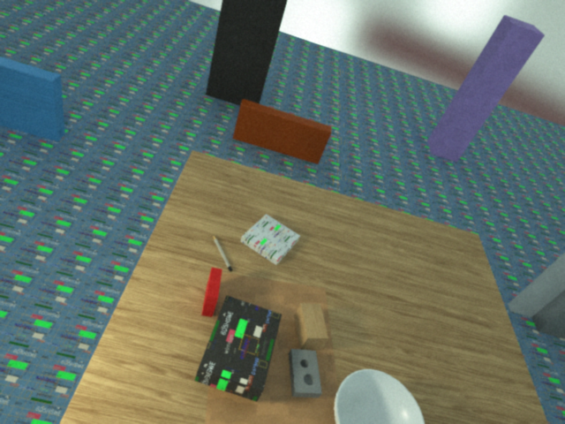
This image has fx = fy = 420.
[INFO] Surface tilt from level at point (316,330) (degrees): 0
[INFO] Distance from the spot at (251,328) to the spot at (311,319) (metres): 0.150
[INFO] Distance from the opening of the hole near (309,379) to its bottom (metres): 0.011
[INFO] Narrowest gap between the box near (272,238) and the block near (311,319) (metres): 0.160
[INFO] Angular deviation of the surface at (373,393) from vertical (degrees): 50
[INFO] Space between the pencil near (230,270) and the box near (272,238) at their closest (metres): 0.065
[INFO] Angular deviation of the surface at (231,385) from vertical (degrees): 0
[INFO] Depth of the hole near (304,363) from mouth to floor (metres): 0.017
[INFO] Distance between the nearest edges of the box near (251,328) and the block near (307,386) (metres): 0.044
